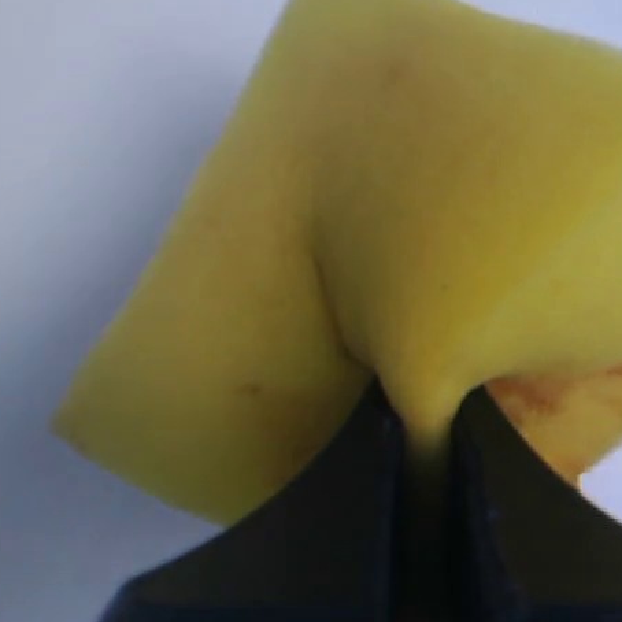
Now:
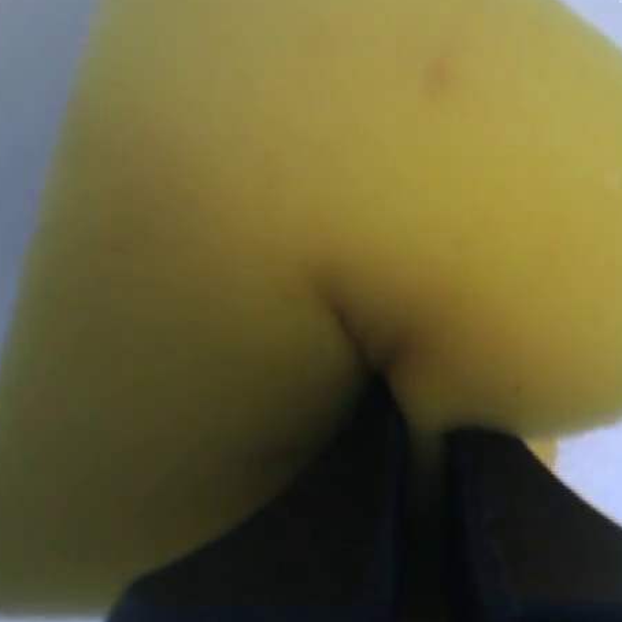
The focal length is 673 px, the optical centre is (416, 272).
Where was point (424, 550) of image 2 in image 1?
on the gripper
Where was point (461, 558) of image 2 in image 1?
on the gripper
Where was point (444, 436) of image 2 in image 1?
on the gripper
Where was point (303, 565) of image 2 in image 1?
on the gripper
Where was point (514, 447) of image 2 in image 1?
on the gripper
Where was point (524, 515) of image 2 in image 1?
on the gripper
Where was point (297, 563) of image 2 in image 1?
on the gripper
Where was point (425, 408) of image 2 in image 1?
on the gripper
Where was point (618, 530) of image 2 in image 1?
on the gripper
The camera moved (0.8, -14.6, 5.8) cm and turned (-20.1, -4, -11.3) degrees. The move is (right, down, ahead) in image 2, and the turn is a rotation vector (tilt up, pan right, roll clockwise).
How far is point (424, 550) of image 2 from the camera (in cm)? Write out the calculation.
In image 1: it moves with the camera, so can't triangulate
Estimated depth ≈ 9.4 cm
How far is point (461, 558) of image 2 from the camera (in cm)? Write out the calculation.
In image 1: it moves with the camera, so can't triangulate
Estimated depth ≈ 6.2 cm
